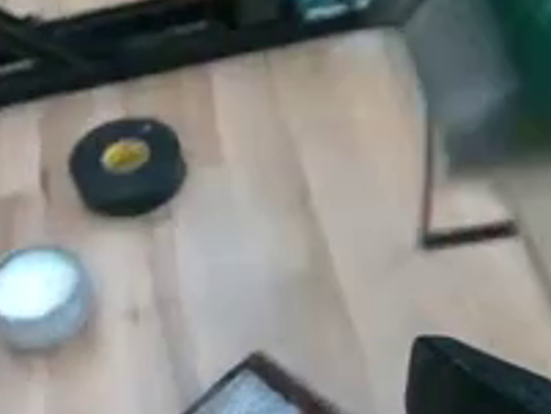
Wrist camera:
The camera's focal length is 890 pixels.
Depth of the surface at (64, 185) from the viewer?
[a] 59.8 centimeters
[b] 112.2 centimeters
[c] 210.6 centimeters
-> a
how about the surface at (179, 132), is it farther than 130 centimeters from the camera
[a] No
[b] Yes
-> a
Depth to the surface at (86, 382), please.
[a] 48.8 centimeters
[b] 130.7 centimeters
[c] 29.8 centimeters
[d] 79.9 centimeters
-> a
